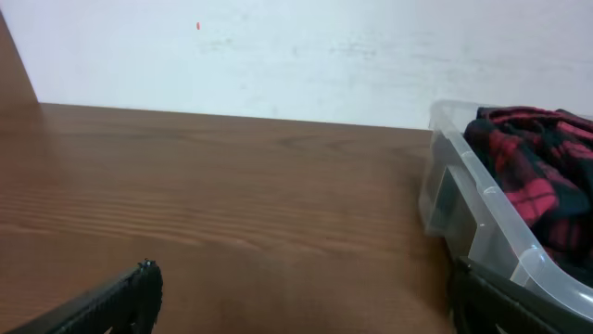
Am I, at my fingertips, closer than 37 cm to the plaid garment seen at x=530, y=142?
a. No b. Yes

b. Yes

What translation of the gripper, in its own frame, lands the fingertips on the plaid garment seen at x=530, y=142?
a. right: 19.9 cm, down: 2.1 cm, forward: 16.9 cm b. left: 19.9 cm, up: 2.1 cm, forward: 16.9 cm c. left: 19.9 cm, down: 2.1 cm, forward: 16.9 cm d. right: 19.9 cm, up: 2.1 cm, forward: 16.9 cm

a. right: 19.9 cm, down: 2.1 cm, forward: 16.9 cm

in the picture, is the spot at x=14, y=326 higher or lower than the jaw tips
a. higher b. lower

b. lower

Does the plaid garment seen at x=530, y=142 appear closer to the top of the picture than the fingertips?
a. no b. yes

b. yes

